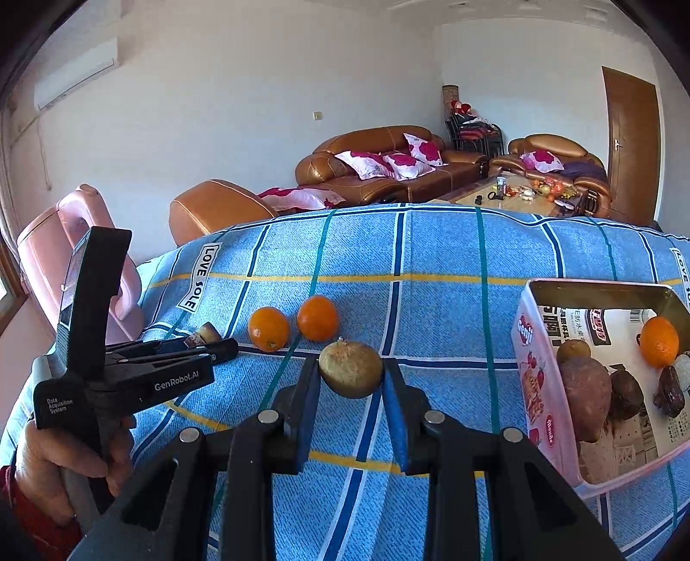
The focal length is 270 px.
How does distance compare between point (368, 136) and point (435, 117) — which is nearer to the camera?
point (368, 136)

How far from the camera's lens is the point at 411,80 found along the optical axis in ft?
8.532

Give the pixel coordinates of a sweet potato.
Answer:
(586, 390)

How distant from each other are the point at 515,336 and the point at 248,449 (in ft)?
0.613

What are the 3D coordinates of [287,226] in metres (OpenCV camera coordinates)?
(-0.068, -0.080, 0.288)

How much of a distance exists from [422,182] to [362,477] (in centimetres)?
224.4

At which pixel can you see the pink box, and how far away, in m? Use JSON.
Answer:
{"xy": [535, 380], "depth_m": 0.122}

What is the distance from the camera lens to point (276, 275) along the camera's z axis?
0.265m

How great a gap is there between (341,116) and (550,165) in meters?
2.376

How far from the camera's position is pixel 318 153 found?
2179 millimetres

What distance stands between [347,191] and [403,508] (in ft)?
6.162

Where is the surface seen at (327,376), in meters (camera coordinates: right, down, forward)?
(-0.008, 0.034, 0.110)

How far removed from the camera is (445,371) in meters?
0.170

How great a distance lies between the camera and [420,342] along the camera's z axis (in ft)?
0.642

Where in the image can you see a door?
(631,143)

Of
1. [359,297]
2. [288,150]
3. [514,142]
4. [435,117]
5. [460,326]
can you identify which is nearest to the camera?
[460,326]

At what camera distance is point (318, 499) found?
112mm

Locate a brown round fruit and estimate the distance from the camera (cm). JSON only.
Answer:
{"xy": [350, 368], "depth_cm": 10.7}

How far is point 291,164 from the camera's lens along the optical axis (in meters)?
2.198

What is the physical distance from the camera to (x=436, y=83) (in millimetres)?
2864

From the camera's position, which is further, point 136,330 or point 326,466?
point 136,330
